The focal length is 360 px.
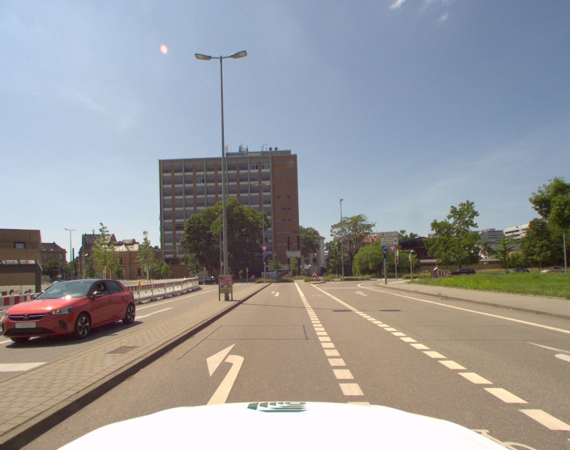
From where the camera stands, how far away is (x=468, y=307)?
14.7m

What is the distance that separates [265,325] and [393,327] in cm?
351

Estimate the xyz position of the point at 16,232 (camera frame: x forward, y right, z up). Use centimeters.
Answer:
(4127, -3181, -90)

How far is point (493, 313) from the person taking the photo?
1264 cm

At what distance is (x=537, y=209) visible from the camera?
37.7 m

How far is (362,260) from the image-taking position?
75.1 m

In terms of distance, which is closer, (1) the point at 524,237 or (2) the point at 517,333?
(2) the point at 517,333

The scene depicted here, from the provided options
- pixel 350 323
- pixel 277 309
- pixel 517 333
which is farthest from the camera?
pixel 277 309

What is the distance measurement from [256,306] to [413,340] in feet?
29.2

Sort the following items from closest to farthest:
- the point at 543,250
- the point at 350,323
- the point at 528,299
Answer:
the point at 350,323, the point at 528,299, the point at 543,250

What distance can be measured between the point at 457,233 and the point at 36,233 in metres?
76.6

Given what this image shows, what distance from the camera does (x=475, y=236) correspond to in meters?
72.3

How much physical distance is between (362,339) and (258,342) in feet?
7.55

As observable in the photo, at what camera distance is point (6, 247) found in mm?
40475

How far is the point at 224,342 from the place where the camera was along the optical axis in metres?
7.64

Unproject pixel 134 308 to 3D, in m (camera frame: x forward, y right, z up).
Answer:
(11.01, -4.83, -2.62)

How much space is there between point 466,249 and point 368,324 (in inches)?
2891

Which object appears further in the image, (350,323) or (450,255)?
(450,255)

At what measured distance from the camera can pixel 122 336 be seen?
766 centimetres

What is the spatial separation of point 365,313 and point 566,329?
570 centimetres

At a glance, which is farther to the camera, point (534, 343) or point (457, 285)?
point (457, 285)

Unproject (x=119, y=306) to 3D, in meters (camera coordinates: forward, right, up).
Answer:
(10.07, -4.86, -2.35)

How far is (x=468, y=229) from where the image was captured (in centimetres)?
7642
